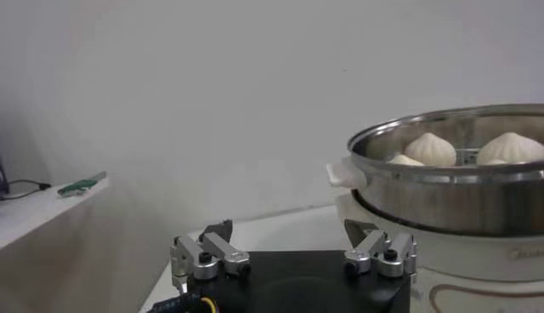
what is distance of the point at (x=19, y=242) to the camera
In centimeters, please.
around 78.3 cm
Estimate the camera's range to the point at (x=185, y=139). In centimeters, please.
around 70.7 cm
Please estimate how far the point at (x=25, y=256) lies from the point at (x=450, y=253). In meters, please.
around 1.042 m
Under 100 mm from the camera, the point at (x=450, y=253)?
nope
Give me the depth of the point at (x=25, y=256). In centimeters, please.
around 79.6 cm
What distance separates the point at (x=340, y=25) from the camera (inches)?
around 24.7 in
